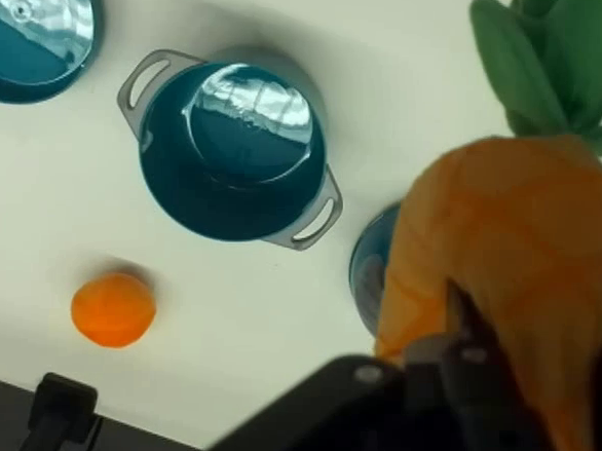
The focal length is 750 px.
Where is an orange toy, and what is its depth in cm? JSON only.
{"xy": [113, 309], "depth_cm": 54.4}
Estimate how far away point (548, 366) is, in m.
0.134
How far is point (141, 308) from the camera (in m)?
0.553
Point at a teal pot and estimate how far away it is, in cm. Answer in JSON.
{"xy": [229, 154], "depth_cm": 52.9}
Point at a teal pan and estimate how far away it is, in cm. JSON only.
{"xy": [6, 9], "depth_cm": 48.6}
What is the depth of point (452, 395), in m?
0.115
